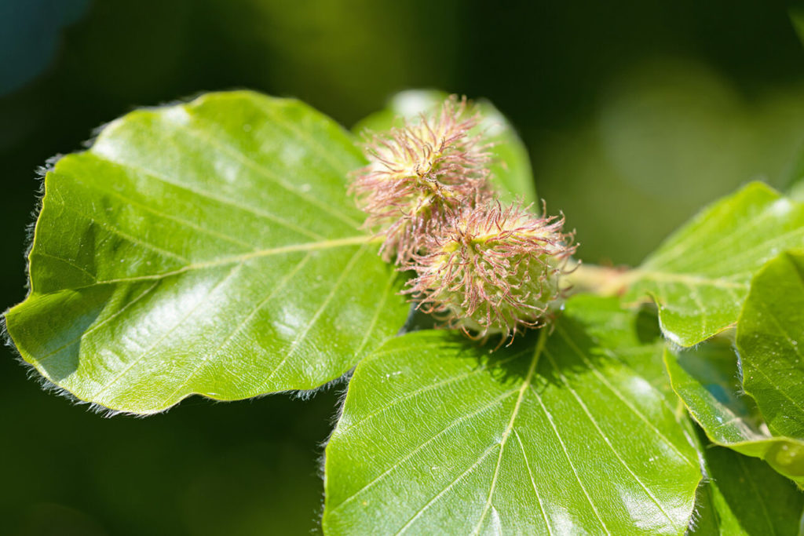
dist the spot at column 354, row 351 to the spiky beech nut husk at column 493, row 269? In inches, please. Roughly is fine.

1 in

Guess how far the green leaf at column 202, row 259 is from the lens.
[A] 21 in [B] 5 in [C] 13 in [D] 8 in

B

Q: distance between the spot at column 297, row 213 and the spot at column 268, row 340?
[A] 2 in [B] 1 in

B

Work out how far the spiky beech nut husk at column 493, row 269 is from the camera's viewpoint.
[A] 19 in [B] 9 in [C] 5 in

C

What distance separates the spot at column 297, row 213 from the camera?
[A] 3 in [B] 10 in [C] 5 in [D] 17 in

C

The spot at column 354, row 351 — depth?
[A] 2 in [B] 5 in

B

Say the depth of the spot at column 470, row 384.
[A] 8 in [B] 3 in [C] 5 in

C

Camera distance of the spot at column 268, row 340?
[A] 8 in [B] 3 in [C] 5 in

C

